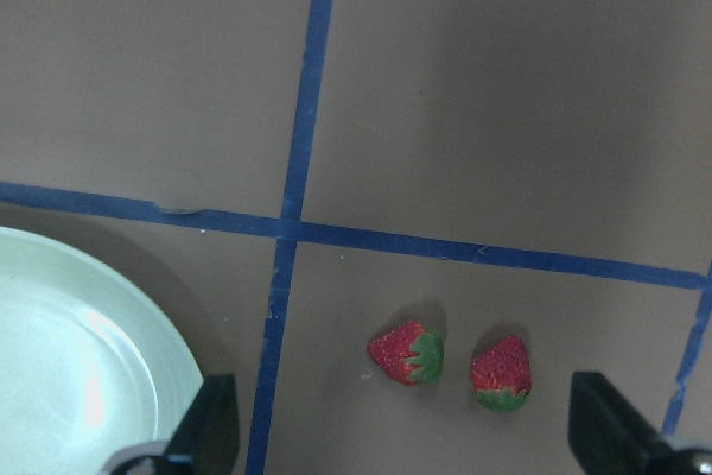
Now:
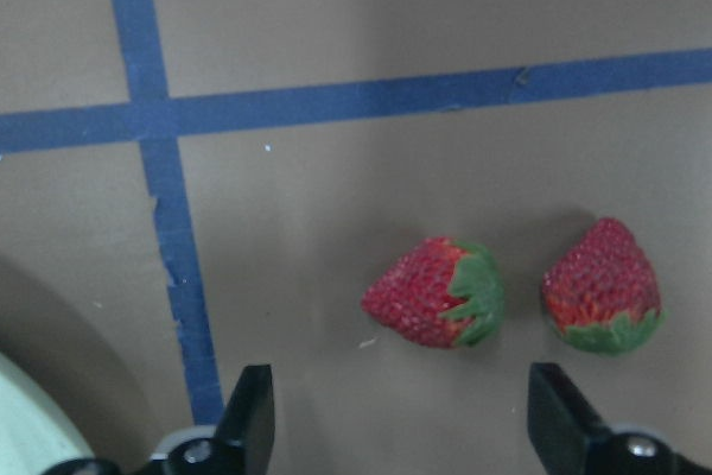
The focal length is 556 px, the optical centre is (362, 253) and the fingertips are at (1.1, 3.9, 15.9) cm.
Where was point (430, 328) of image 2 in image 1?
[395, 365]
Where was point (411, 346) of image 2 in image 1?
[382, 377]
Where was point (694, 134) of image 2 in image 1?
[570, 300]
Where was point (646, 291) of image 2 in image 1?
[522, 379]
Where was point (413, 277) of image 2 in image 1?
[395, 337]
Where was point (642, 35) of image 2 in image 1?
[550, 243]
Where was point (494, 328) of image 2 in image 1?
[431, 377]
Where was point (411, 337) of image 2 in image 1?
[386, 370]
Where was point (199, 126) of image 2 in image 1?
[311, 238]
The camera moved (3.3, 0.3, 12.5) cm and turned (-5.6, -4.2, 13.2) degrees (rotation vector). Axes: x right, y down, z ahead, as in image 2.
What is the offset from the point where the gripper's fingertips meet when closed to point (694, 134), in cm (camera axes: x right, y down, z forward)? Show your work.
Same point in image 1: (570, 300)
Lens distortion: small
Without the rotation = (570, 300) rotated by (5.6, 4.2, -13.2) degrees = (617, 192)
Disparity in x = 617 − 694 = -77 px
Pixels from centre = 617 − 362 = 255 px
Depth = (focal length × move right − pixels from centre × move ahead) ÷ disparity = (556 × 3.3 − 255 × 12.5) ÷ (-77) = (1834.8 − 3187.5) ÷ (-77) = -1352.7 ÷ (-77) = 17.6 cm
Right of the camera = (x − centre x) × depth ÷ focal length = (694 − 362) × 17.6 ÷ 556 = 10.5 cm
Down from the camera = (y − centre y) × depth ÷ focal length = (134 − 253) × 17.6 ÷ 556 = -3.8 cm
From the fingertips = (right, down, depth) − fingertips = (10.5, -3.8, 17.6) − (1.1, 3.9, 15.9) = (9.4, -7.7, 1.7) cm
Between the fingers? no
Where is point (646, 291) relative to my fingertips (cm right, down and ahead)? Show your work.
Same point in image 1: (522, 379)
Lens distortion: small
Without the rotation = (522, 379) rotated by (5.6, 4.2, -13.2) degrees = (583, 281)
Disparity in x = 583 − 646 = -63 px
Pixels from centre = 583 − 362 = 221 px
Depth = (focal length × move right − pixels from centre × move ahead) ÷ disparity = (556 × 3.3 − 221 × 12.5) ÷ (-63) = (1834.8 − 2762.5) ÷ (-63) = -927.7 ÷ (-63) = 14.7 cm
Right of the camera = (x − centre x) × depth ÷ focal length = (646 − 362) × 14.7 ÷ 556 = 7.5 cm
Down from the camera = (y − centre y) × depth ÷ focal length = (291 − 253) × 14.7 ÷ 556 = 1.0 cm
From the fingertips = (right, down, depth) − fingertips = (7.5, 1.0, 14.7) − (1.1, 3.9, 15.9) = (6.4, -2.9, -1.2) cm
Between the fingers? no
